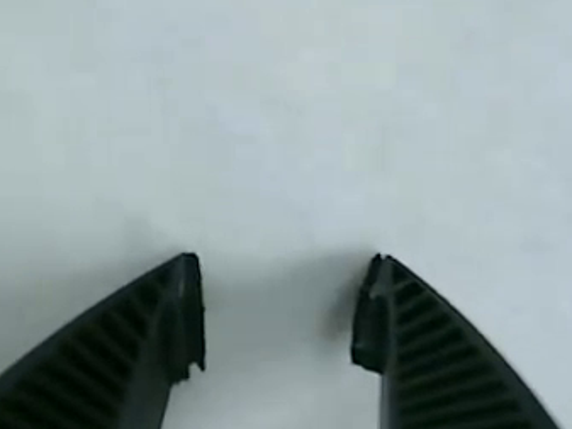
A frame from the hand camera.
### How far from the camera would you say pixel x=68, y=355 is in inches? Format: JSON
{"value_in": 4.0}

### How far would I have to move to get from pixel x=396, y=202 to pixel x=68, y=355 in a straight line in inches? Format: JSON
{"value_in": 2.7}

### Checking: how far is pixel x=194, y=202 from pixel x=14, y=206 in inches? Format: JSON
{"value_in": 1.2}

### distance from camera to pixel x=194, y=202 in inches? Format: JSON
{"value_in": 5.4}

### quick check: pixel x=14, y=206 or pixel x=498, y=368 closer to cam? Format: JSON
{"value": "pixel x=498, y=368"}

